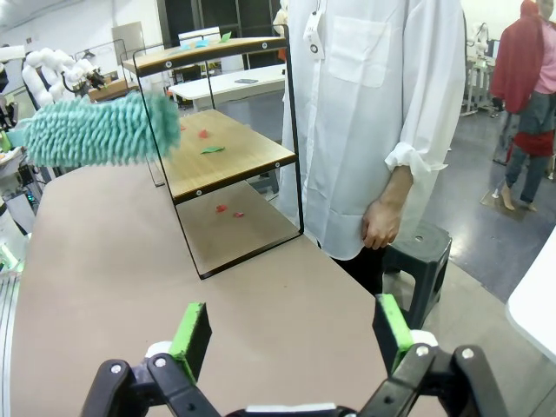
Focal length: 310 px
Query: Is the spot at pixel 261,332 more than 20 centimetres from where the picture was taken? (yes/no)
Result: yes
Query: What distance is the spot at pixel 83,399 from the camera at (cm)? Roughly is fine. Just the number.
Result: 32
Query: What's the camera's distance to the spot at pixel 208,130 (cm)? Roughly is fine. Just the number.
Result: 63
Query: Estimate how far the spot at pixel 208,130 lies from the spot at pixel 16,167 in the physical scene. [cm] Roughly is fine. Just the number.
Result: 218
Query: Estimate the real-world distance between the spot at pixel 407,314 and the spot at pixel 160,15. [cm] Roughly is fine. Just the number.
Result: 639
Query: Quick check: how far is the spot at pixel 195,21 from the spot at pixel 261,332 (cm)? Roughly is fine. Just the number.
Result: 700
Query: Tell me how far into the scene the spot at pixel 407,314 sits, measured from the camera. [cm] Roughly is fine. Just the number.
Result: 115
